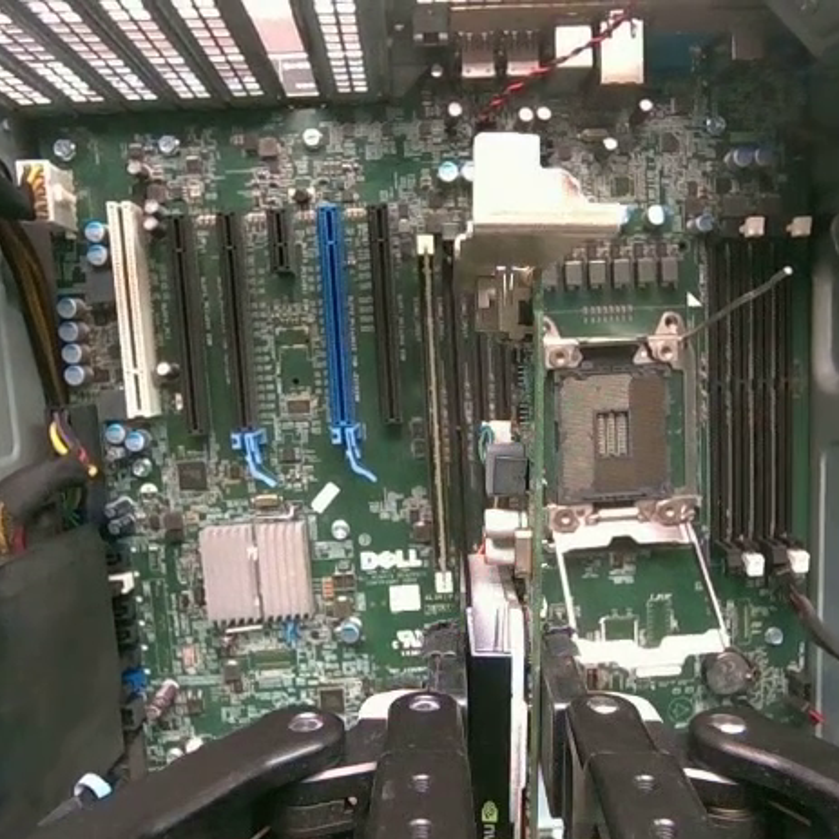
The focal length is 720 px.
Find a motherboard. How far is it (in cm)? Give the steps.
Location: (328, 435)
Opposite edges: (104, 434), (805, 382)
Span in pixels = √((805 - 104)² + (434 - 382)²) = 703 px
Physical span ≈ 30.4 cm
Depth = focal length × physical span / span in pixels = 720 × 30.4 / 703 = 31.1 cm
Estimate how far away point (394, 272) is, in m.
0.299
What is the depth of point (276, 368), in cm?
30.2
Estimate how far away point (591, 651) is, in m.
0.276
